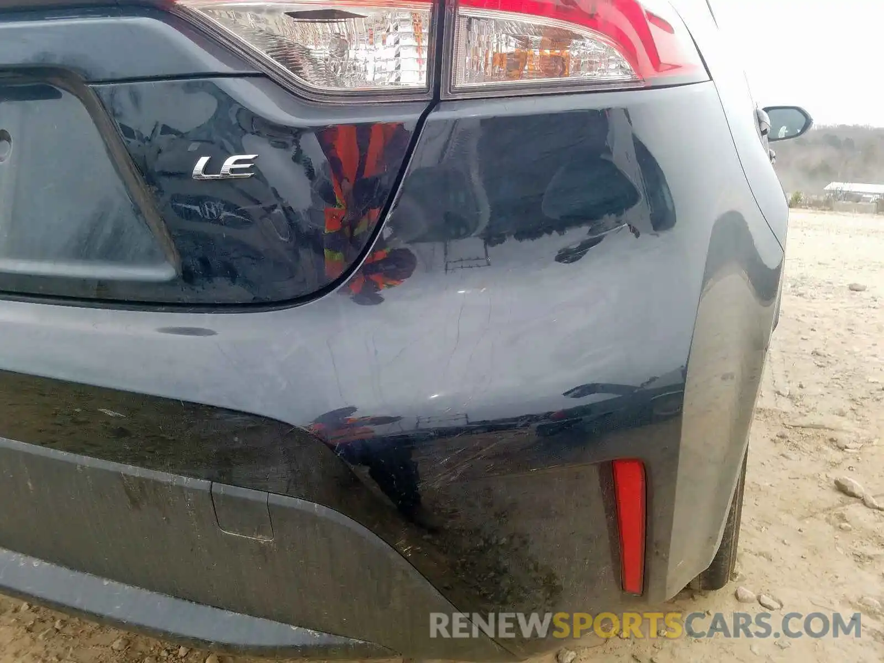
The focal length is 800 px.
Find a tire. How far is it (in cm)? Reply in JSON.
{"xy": [727, 543], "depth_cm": 143.0}
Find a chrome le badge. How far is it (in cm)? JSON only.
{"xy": [228, 168], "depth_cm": 90.2}
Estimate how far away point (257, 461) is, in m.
0.92
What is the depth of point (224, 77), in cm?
88.6
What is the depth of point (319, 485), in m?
0.90
